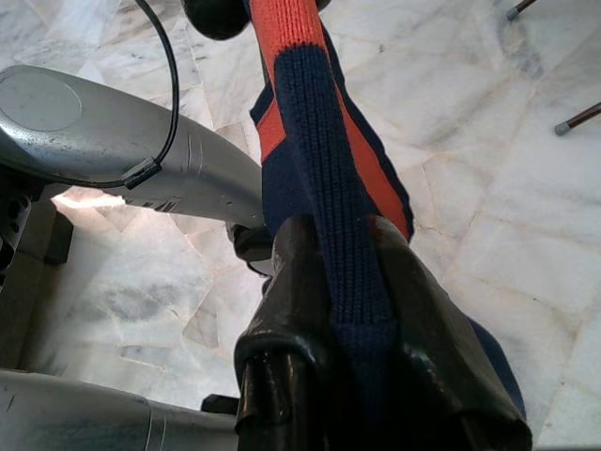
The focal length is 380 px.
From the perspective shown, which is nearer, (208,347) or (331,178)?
(331,178)

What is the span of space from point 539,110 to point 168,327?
1.012m

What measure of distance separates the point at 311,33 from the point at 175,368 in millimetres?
890

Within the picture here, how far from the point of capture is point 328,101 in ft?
0.208

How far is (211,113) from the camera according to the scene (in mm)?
1114

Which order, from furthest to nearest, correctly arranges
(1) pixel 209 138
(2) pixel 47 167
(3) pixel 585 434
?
(3) pixel 585 434, (1) pixel 209 138, (2) pixel 47 167

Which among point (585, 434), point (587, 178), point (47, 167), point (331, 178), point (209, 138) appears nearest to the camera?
point (331, 178)

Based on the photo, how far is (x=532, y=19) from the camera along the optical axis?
3.295 feet

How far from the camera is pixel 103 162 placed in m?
0.294

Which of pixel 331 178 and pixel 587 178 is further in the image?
pixel 587 178

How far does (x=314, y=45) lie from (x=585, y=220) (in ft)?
3.014

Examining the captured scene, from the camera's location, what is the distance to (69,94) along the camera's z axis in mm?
290

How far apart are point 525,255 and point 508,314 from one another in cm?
13.1

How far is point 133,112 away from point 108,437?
243mm

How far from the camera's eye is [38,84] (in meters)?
0.281

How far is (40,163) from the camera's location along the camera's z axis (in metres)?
0.277

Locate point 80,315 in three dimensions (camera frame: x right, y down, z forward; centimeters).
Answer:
(-55.1, 23.8, 93.7)

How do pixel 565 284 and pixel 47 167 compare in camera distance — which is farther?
pixel 565 284

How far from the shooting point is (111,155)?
0.966 ft

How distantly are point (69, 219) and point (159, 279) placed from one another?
368 millimetres

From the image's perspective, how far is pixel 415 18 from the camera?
1.119 metres

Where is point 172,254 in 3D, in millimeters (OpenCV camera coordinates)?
(-324, 86, 950)

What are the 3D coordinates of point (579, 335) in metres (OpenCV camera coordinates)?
(0.513, 0.213, 0.690)
